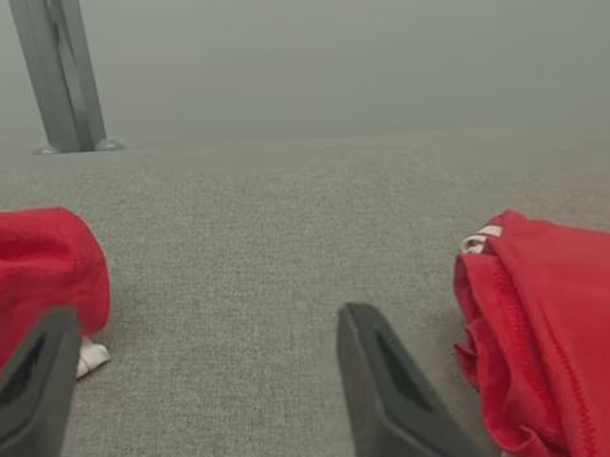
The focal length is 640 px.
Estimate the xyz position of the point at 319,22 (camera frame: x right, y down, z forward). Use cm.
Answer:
(1.1, -21.2, 68.3)

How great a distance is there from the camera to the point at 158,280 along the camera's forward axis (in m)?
0.30

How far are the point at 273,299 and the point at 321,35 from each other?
46.3cm

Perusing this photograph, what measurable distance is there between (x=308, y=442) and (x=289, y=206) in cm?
16.9

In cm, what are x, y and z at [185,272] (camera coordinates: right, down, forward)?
(-5.9, 2.2, 31.0)

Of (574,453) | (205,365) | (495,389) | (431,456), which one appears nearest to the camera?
(431,456)

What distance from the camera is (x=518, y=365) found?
210 millimetres

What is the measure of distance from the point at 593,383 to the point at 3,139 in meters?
0.70

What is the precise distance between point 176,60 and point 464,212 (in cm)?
44.2

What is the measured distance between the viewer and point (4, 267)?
0.22m

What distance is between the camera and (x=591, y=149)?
45.0cm

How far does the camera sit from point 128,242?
0.33m

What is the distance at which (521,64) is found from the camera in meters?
0.71

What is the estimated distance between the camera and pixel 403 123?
74.7 centimetres

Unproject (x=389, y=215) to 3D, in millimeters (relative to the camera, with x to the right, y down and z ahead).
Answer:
(44, -7, 362)

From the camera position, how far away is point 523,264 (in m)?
0.26

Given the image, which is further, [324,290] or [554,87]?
[554,87]

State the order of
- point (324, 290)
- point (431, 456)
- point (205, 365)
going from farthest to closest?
point (324, 290) → point (205, 365) → point (431, 456)

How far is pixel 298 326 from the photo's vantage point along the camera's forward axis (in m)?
0.28

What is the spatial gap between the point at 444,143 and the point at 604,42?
13.46 inches

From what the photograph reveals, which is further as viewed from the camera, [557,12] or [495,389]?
[557,12]

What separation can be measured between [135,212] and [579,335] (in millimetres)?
238
